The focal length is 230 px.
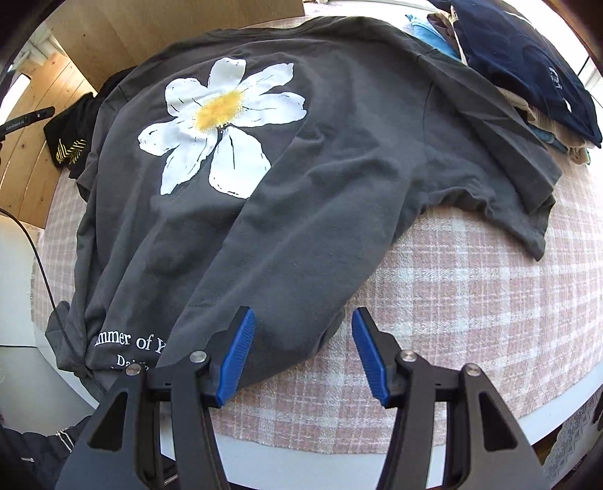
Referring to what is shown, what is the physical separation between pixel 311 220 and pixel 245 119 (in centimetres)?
12.4

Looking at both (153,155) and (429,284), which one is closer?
(429,284)

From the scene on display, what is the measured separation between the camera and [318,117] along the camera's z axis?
165 mm

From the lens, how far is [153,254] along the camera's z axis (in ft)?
0.49

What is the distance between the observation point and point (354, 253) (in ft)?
0.44

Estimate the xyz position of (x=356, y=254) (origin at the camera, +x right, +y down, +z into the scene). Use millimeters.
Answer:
(32, 1, 133)

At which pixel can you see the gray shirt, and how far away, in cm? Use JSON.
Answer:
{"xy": [302, 170], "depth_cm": 15.4}

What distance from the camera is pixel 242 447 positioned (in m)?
0.13

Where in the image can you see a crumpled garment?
(72,140)

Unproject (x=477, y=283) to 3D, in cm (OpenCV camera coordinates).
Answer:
(12.8, 2.2, 13.2)

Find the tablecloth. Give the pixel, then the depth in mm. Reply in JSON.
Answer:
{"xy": [471, 294], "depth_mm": 131}

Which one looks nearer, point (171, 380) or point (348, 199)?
point (171, 380)

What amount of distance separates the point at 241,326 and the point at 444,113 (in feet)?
0.76

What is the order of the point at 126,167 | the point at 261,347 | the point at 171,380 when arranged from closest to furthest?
the point at 171,380
the point at 261,347
the point at 126,167

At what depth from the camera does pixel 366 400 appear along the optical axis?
0.13 metres

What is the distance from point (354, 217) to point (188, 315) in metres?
0.12

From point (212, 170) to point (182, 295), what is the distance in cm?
10.3

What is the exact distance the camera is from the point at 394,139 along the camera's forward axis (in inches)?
6.07

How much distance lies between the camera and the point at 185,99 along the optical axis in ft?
0.67

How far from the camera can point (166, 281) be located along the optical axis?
15.2 centimetres
